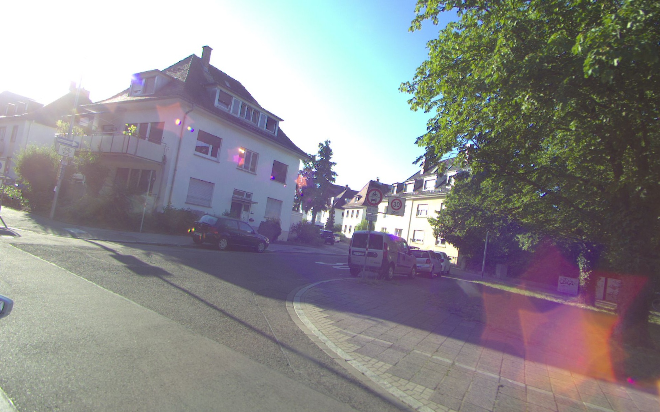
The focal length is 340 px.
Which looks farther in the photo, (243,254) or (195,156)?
(195,156)

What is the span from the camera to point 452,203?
2994cm

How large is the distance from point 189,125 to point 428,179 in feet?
102

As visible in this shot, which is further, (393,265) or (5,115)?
(5,115)

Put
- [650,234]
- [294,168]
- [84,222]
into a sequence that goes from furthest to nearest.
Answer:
[294,168] → [84,222] → [650,234]

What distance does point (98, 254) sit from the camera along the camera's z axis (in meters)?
8.51

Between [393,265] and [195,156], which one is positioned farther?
[195,156]

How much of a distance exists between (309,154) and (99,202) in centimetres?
2035

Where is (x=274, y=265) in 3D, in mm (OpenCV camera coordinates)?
(-2121, 1790, 12557)

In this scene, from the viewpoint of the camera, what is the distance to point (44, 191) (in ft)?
63.9

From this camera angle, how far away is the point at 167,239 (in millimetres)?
14915

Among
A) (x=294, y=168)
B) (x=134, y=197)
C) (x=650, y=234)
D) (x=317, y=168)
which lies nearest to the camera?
(x=650, y=234)

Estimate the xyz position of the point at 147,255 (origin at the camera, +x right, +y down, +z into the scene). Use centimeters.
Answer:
(-513, 108, 944)

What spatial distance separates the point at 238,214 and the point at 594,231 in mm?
19384

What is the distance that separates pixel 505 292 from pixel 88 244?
16117 mm

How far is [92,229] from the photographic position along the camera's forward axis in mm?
13897

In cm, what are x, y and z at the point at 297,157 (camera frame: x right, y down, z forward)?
(-275, -451, 2772)

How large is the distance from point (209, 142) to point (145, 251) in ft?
38.6

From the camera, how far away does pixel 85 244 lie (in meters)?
9.71

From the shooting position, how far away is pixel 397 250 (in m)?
14.0

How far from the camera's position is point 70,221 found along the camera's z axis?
1452cm

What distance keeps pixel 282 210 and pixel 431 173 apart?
27.5 m

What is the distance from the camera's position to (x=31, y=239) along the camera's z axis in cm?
896
